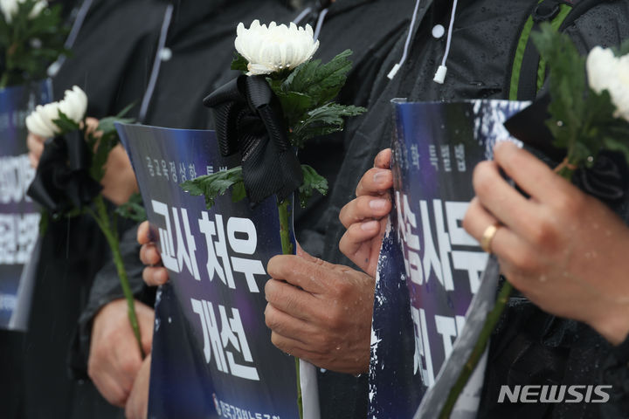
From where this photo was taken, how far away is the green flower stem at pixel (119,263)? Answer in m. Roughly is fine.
1.31 meters

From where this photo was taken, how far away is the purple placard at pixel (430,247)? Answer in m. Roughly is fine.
0.91 meters

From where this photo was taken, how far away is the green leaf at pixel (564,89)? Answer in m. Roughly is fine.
0.82 meters

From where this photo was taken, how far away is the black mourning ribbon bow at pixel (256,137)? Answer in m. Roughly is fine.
0.99 meters

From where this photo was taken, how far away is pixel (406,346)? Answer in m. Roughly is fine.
0.98 meters

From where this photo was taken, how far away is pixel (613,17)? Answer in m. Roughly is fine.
0.99 meters

